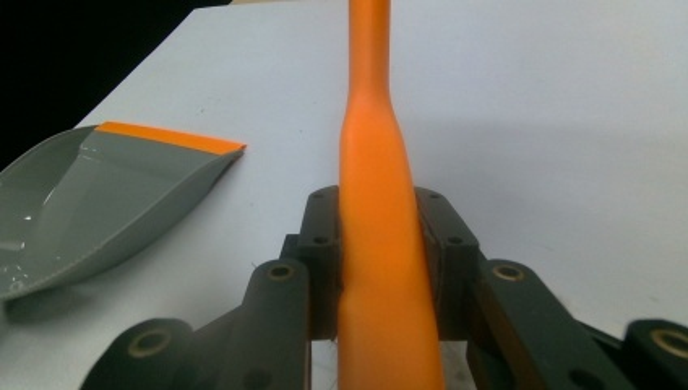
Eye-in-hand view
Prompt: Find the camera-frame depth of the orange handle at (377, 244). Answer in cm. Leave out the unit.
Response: 8.4

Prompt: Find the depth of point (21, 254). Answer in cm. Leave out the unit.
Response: 23.4

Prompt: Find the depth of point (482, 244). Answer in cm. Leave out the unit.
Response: 14.9

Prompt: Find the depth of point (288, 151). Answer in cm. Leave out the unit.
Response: 22.3

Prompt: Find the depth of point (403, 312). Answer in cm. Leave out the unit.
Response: 7.4

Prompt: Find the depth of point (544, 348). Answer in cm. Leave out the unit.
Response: 5.0

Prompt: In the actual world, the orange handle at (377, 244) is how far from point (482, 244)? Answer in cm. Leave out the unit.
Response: 8.3

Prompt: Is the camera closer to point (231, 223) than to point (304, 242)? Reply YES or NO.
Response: NO

